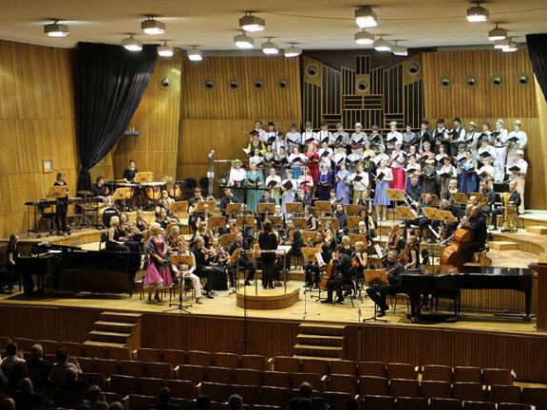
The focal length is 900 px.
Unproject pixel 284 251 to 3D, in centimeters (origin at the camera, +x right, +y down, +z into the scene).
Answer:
(18, 78, 1512)

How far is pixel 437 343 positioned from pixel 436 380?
2.26 m

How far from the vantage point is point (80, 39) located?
63.2 ft

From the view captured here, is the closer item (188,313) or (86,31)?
(188,313)

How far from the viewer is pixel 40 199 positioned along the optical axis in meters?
19.1

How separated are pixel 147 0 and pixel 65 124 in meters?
8.14

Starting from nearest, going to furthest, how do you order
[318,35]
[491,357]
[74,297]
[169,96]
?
[491,357] < [74,297] < [318,35] < [169,96]

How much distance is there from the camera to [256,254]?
15748 millimetres

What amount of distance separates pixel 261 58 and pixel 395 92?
11.6 feet

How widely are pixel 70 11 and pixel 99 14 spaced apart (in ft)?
1.98

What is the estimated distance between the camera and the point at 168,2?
42.4 ft

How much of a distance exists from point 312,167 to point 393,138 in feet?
7.15

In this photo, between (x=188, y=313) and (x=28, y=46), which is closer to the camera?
(x=188, y=313)

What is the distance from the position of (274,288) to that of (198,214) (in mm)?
3667

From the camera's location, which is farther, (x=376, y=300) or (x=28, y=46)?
(x=28, y=46)

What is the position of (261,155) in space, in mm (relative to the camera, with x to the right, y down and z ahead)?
(-279, -1174, 21131)

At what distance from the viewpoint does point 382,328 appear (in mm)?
13602

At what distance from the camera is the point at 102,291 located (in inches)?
639

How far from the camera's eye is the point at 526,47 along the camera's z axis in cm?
2113

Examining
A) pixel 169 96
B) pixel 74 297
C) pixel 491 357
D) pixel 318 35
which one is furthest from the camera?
pixel 169 96

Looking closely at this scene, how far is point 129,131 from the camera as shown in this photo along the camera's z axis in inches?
857

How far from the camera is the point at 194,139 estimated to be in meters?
23.4

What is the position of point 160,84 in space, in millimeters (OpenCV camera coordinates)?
(-2803, -2993, 22388)
